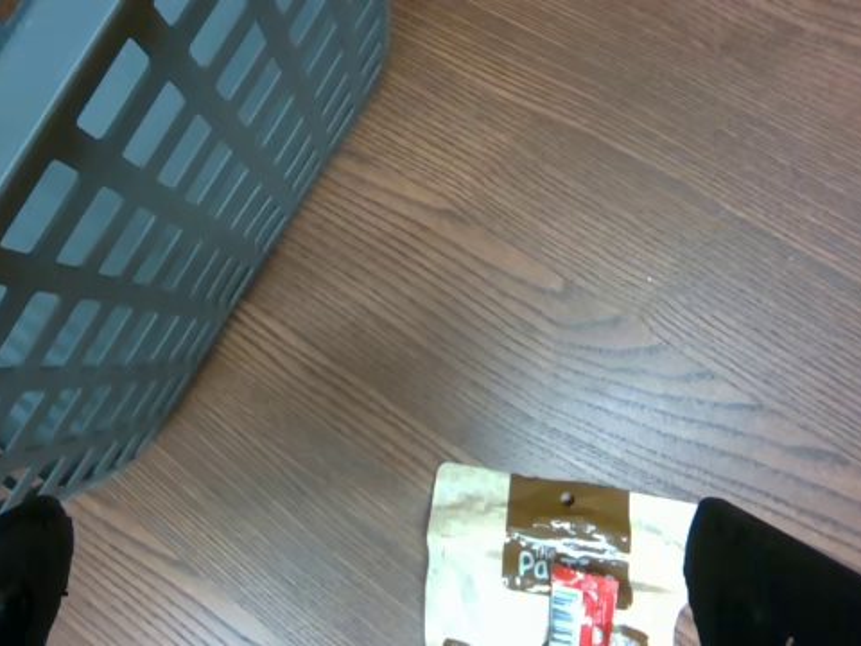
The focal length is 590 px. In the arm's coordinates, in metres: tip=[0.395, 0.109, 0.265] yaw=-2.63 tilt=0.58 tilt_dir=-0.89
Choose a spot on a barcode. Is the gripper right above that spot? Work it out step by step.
Barcode: at (567, 600)
Where the gripper would land: (417, 428)
Offset right in the image ≈ 0.083 m
Offset up in the image ≈ -0.088 m
Image right, in the arm's axes = (cos(yaw), sin(yaw)) = (cos(-2.63), sin(-2.63)) = (-0.872, -0.490)
Image up, in the arm's axes = (-sin(yaw), cos(yaw)) = (0.490, -0.872)
Move = offset right × image right + offset up × image up = 0.083 × (-0.872, -0.490) + (-0.088) × (0.490, -0.872) = (-0.115, 0.036) m
Target = tip + move = (0.395, 0.109) + (-0.115, 0.036) = (0.280, 0.145) m
Length of the move = √((-0.115)² + 0.036²) = 0.121 m
Lined up (within 0.02 m)? 0.121 ≥ 0.02, so no
